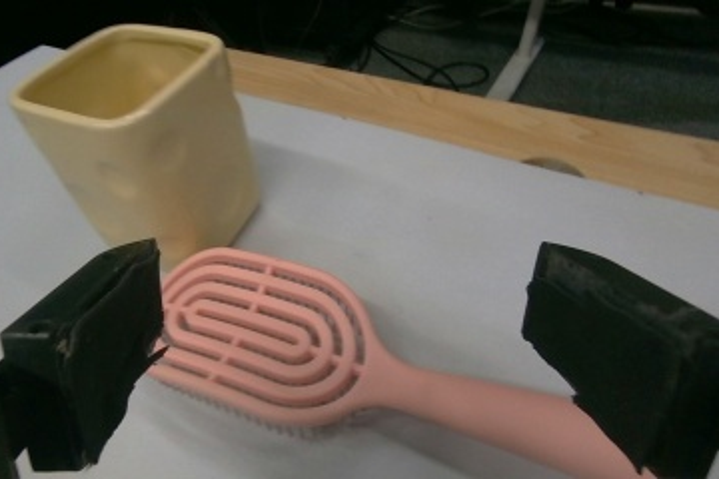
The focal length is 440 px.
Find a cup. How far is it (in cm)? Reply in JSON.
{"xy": [142, 130], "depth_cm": 17.7}
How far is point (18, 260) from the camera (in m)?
0.282
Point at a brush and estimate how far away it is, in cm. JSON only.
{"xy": [276, 330], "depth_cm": 19.2}
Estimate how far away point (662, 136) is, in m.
0.316
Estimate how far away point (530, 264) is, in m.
0.236
